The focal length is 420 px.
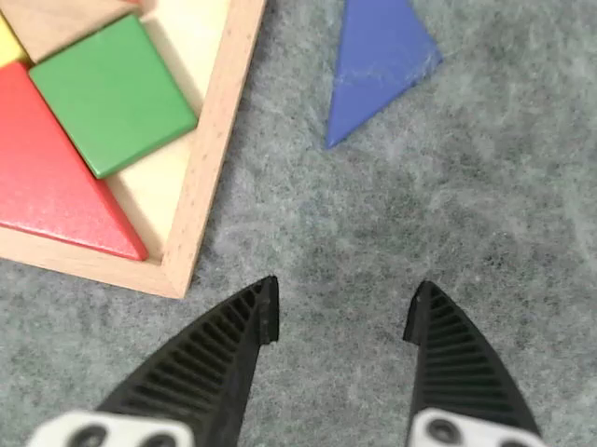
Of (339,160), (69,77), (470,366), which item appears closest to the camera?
(470,366)

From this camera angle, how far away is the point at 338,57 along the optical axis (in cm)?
14.2

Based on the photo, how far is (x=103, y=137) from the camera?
0.132 meters

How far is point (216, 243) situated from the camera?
0.497 feet

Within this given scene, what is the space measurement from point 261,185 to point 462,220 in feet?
0.249

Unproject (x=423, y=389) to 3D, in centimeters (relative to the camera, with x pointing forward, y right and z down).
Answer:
(8.6, 2.6, 3.4)

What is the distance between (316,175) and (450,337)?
0.238 ft

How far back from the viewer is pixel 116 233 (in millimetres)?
136

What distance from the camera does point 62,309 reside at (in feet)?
0.487

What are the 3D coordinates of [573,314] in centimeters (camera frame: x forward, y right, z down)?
(16.9, 11.1, 3.8)

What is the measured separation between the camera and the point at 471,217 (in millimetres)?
159

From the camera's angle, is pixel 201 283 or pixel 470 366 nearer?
pixel 470 366

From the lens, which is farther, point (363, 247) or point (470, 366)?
point (363, 247)

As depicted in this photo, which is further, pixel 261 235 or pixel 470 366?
pixel 261 235

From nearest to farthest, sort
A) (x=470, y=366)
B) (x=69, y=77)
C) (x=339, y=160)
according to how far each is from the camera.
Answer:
(x=470, y=366)
(x=69, y=77)
(x=339, y=160)

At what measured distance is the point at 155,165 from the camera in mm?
143

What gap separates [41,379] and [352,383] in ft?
0.369

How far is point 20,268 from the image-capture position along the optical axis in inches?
5.69

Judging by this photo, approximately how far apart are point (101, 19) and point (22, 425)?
14.3 cm

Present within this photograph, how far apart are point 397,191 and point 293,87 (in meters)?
0.053

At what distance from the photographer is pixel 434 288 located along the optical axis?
0.121 m

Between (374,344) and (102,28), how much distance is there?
14.2cm

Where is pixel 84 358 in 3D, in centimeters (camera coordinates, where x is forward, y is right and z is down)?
(15.2, -7.5, 5.0)
